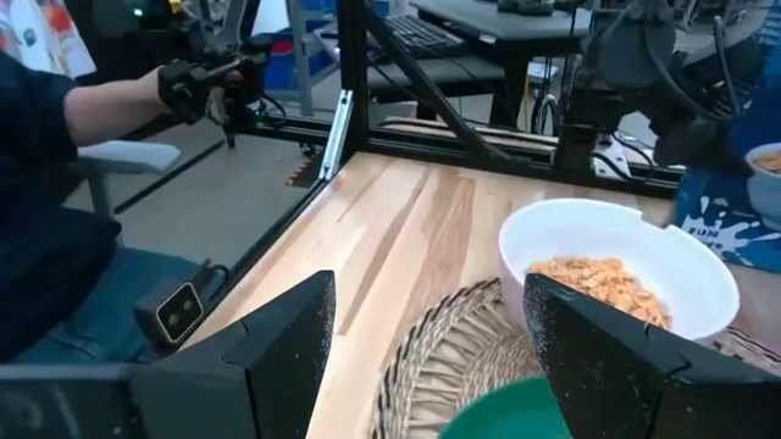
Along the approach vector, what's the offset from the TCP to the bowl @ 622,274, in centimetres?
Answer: about 24.6 centimetres
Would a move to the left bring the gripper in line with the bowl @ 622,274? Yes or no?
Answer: no
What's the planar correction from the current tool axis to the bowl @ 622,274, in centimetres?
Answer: right 21.1 centimetres and down 12.8 centimetres
